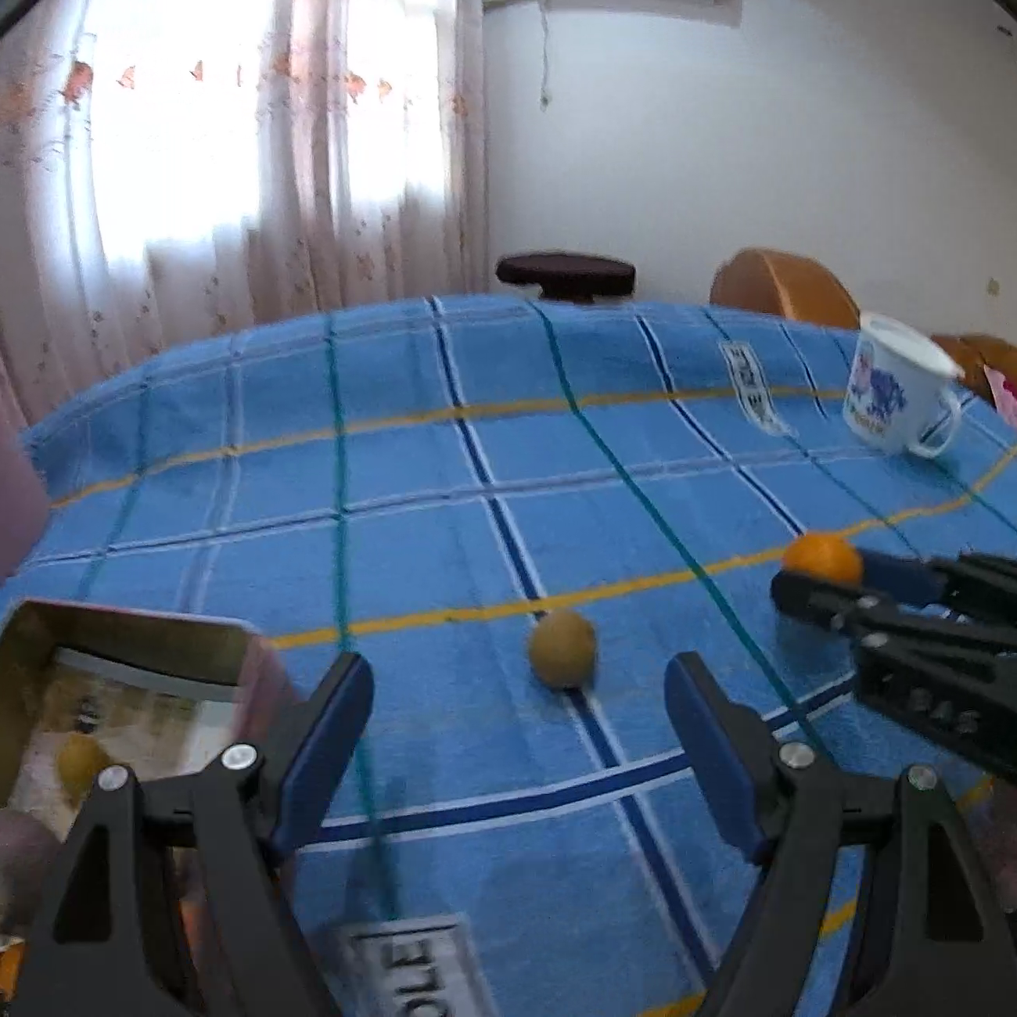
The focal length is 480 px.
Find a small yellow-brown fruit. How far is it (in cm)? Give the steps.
Position in the image: (562, 641)
Endpoints: (562, 609), (562, 689)
Apparent span = 689 - 609 = 80 px
Real span: about 2.8 cm
Distance = focal length * real span / apparent span = 480 * 2.8 / 80 = 16.8 cm
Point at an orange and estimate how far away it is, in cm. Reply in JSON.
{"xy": [824, 555], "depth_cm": 15.7}
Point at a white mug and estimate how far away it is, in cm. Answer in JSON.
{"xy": [902, 375], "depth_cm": 26.4}
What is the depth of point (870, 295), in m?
1.700
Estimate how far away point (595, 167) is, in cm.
179.2
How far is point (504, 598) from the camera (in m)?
0.194
